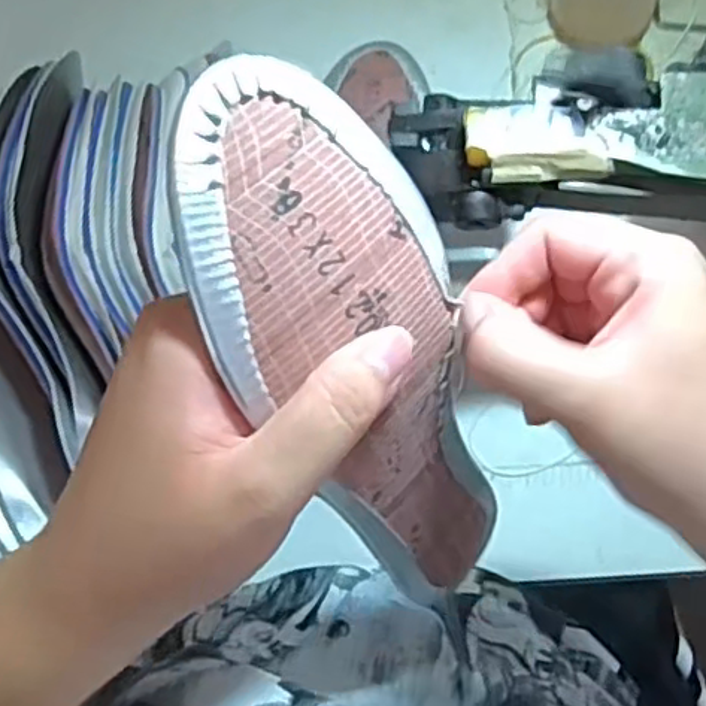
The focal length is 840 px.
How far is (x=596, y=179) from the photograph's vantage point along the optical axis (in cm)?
32.3

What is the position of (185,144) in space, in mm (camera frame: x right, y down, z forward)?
(-43, -56, 228)

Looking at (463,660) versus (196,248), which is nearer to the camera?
(196,248)

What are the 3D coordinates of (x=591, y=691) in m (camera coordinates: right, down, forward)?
(0.109, 0.151, 0.383)

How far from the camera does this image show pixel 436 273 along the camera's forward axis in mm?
266

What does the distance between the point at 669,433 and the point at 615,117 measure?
0.141 metres

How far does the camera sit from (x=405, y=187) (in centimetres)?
25.5

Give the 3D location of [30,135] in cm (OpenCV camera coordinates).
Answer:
(-15.8, -11.1, 44.7)

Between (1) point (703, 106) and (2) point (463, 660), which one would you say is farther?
(2) point (463, 660)

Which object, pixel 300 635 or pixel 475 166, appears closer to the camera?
pixel 475 166

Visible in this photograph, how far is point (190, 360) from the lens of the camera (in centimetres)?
24.2

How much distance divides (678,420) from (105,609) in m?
0.168

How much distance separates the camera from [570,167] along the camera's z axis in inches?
12.58

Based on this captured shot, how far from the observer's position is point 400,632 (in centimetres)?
40.3

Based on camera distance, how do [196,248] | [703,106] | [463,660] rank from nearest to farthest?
[196,248]
[703,106]
[463,660]

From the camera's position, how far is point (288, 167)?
0.239 meters

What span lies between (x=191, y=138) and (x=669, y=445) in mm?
158

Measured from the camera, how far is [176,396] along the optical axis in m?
0.242

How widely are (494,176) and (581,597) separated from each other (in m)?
0.292

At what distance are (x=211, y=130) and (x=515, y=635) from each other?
11.35 inches

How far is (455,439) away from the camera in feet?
1.032

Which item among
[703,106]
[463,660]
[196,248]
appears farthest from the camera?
[463,660]

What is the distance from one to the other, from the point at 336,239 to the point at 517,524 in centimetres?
29.0
